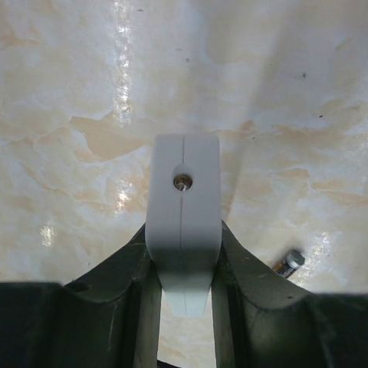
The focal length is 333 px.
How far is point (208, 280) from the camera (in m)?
0.11
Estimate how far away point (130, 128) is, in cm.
17.9
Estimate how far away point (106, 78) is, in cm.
16.5
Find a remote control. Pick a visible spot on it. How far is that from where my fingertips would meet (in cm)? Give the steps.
Where the fingertips would meet: at (185, 227), depth: about 14.9 cm
Remote control: at (185, 202), depth: about 9.0 cm
Ahead = object depth - fingertip depth = 9.0 - 14.9 = -5.9 cm
Right of the fingertips: about 0.0 cm
Down from the fingertips: about -1.4 cm
Distance = sqrt(ahead^2 + right^2 + down^2) = sqrt((-5.9)^2 + 0.0^2 + (-1.4)^2) = 6.1 cm
